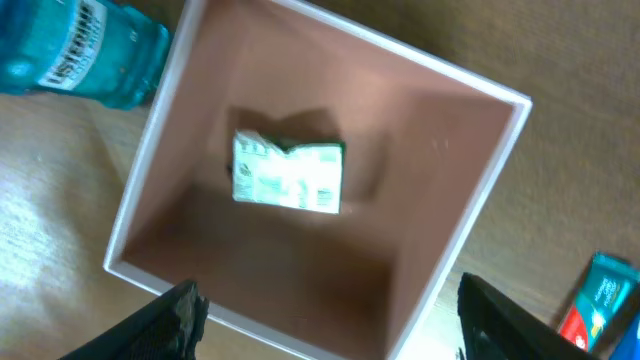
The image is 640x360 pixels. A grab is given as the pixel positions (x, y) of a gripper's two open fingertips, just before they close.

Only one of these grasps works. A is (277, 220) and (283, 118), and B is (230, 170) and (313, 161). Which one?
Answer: A

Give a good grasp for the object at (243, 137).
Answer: [[286, 213], [295, 131]]

